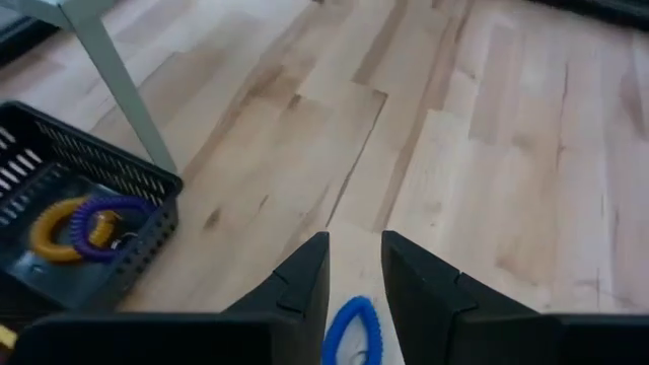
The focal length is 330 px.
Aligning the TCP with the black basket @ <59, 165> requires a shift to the left.
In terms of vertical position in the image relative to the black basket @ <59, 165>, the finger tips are further down.
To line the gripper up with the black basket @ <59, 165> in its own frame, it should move 23.1cm to the left and 2.1cm down.
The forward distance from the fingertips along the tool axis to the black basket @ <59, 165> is 15.9cm.
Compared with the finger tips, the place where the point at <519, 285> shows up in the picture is lower.
